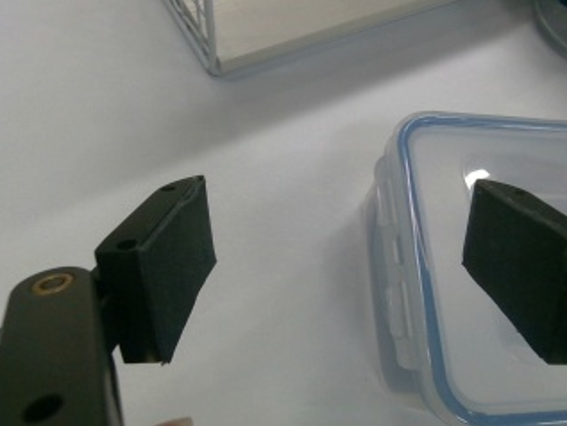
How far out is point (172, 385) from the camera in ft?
0.567

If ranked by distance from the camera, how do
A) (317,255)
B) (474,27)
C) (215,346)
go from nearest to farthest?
(215,346) < (317,255) < (474,27)

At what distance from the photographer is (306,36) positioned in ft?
0.815

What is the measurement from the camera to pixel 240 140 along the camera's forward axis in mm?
227

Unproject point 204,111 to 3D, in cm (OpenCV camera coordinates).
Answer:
(-4.6, -6.0, 23.3)

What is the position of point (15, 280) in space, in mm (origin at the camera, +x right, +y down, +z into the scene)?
(-122, 31, 186)

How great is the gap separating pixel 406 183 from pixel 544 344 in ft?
0.268

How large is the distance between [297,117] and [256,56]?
4.6cm

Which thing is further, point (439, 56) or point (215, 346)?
point (439, 56)

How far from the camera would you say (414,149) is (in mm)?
154

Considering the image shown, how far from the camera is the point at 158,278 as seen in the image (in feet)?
0.256

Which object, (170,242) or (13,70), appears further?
(13,70)

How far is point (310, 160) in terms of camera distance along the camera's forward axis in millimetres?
226

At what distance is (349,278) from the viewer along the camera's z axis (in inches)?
7.87

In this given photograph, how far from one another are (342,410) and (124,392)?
0.314ft

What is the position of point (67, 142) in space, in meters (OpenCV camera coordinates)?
(-0.116, -0.038, 0.217)

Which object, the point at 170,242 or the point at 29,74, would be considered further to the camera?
the point at 29,74

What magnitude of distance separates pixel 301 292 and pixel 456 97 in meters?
0.174

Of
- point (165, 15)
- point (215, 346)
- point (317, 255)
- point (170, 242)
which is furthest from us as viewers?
point (165, 15)

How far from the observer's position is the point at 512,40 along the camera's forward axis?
28.8 centimetres

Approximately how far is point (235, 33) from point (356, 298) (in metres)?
0.175

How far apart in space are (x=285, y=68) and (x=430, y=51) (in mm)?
110

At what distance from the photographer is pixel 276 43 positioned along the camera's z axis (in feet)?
0.794
